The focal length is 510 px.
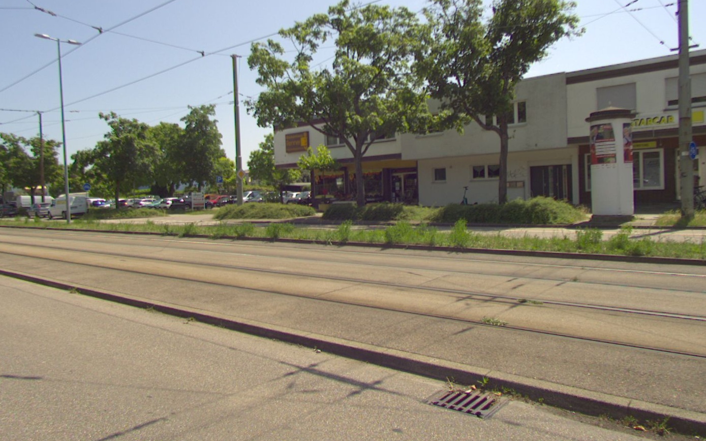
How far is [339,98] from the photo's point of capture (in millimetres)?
25947

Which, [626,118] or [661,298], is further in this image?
[626,118]

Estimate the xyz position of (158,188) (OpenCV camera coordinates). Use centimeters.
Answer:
(-3060, -496, 7805)

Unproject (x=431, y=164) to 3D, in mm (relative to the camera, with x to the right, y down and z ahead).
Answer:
(5159, -3634, 33688)

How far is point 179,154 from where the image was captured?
150ft

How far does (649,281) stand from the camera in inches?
305

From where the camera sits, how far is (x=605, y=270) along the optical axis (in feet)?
29.0

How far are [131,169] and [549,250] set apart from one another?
40.6m

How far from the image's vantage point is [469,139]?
2987cm

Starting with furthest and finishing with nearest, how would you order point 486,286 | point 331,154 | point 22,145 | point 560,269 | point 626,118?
point 22,145
point 331,154
point 626,118
point 560,269
point 486,286

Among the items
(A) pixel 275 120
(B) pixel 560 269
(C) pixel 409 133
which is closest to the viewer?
(B) pixel 560 269

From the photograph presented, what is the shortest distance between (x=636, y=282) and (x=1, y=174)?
64813 millimetres

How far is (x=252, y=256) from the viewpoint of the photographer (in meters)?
12.7

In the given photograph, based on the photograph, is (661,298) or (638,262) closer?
(661,298)

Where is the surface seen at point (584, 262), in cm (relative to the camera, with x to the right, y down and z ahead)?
(426, 76, 964)

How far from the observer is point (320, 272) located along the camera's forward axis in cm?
958

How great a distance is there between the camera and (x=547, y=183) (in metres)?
29.8

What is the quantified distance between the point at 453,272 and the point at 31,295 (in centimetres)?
735

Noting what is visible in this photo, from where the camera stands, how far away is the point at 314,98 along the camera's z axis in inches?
990

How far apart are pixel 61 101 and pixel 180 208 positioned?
72.3ft

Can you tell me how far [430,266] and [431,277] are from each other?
128 centimetres

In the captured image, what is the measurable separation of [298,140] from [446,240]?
2753 cm
